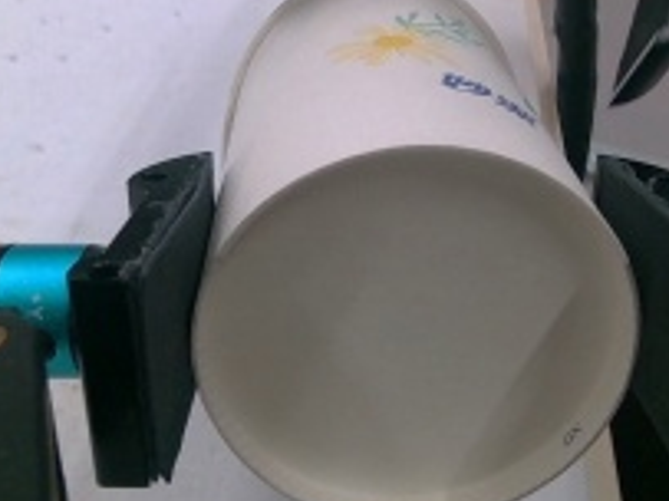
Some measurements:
Let me know the depth of the spot at pixel [344, 262]. A rough figure will do. Tell me briefly.
The z-distance from the camera to the spot at pixel [344, 262] is 8 cm.
How far is the spot at pixel [436, 103] from where the picture was taken? A rough figure will do. Tell me briefly.
From the lens, the spot at pixel [436, 103] is about 8 cm away.
In this picture, how far from the camera is the spot at pixel [634, 199]? A rough figure will do. Tell me briefly.
The estimated depth of the spot at pixel [634, 199] from the camera is 10 cm.
